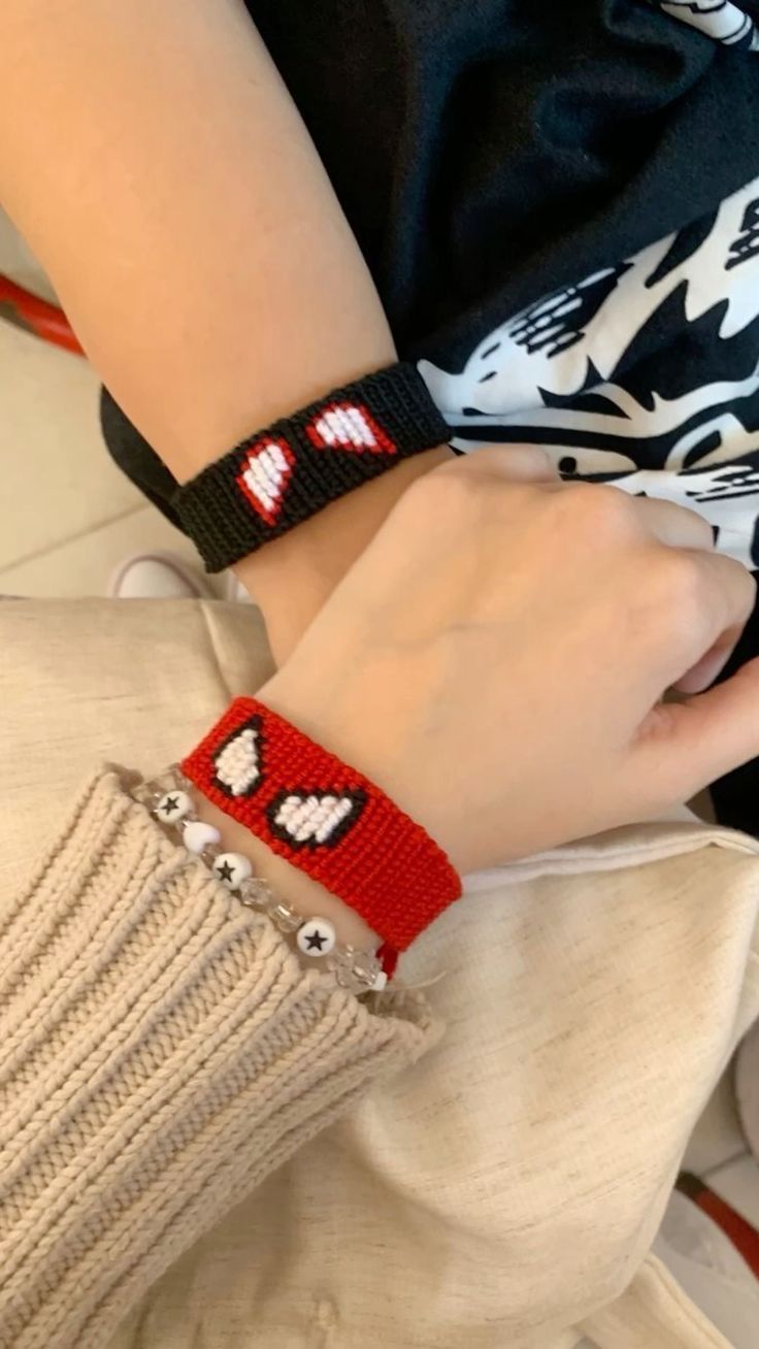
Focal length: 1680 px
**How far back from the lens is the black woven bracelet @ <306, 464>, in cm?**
around 34.3 centimeters

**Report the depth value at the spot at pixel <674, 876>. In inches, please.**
around 14.1 inches

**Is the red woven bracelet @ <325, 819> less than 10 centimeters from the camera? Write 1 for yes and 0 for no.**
0

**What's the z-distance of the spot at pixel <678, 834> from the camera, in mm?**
around 361 millimeters

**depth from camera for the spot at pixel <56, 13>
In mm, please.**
around 338 millimeters

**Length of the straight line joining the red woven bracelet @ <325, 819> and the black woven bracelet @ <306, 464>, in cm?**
around 7.4 centimeters

